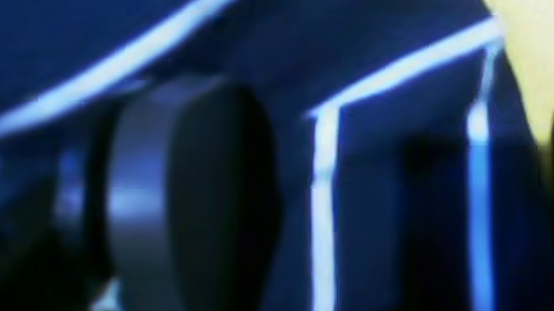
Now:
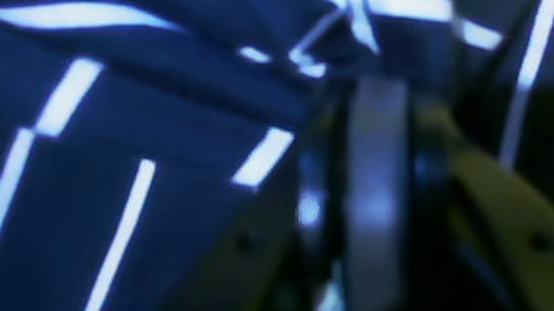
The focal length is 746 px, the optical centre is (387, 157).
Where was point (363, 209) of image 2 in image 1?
moved
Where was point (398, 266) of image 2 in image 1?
moved
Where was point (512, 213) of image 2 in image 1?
on the gripper
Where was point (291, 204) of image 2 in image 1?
on the gripper
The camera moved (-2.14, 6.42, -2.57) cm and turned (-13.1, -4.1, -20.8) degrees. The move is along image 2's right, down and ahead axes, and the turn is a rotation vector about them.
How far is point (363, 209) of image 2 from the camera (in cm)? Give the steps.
Match in image 1: it moved, so can't triangulate
Estimated depth ≈ 9.3 cm
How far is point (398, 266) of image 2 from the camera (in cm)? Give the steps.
Match in image 1: it moved, so can't triangulate
Estimated depth ≈ 9.4 cm
